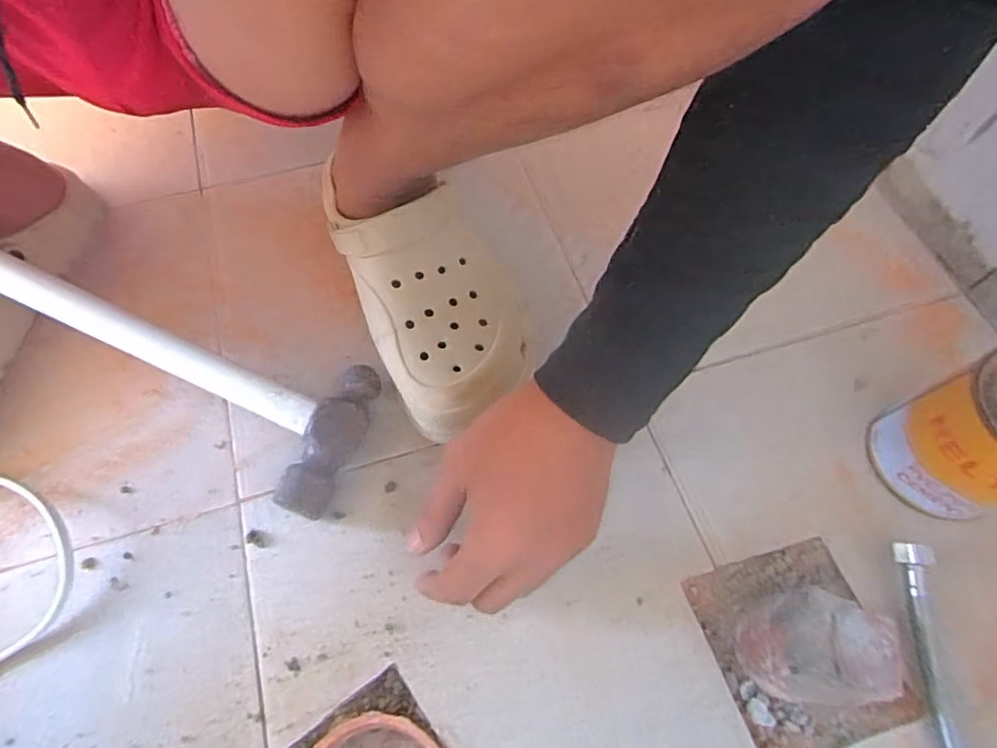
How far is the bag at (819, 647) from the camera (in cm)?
30.1
